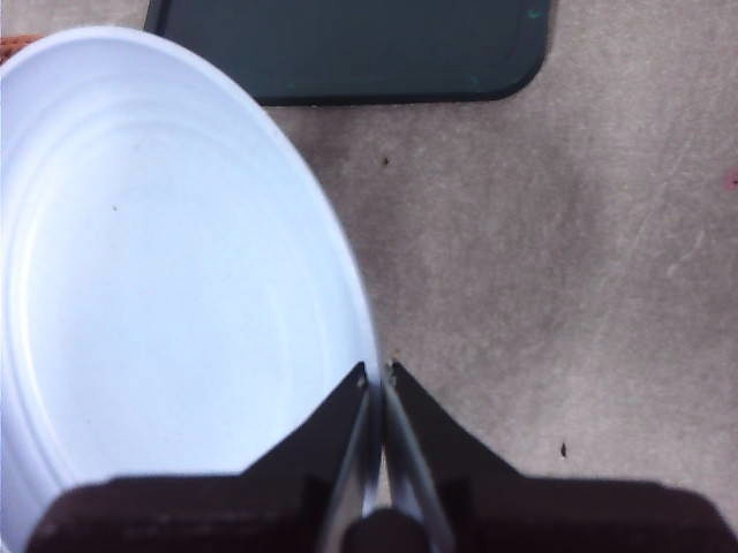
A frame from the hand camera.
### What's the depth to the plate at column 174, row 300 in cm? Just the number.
17.9

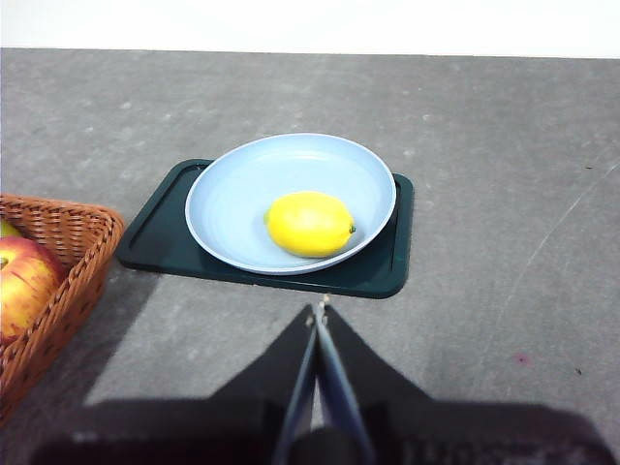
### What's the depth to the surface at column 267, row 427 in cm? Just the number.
6.1

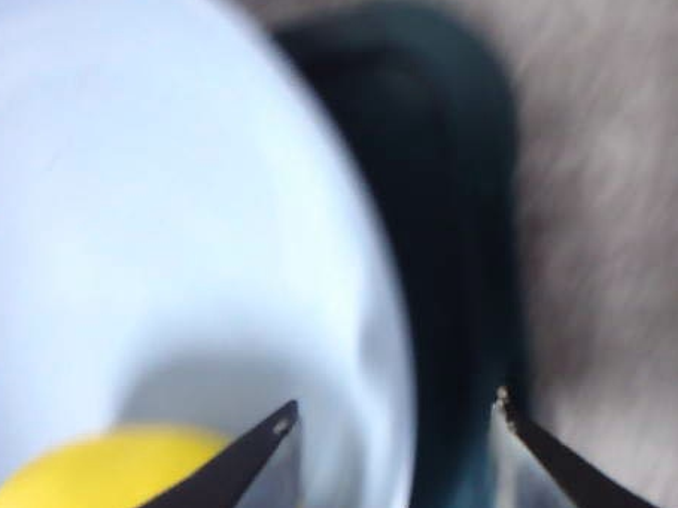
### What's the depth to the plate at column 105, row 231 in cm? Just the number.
17.8

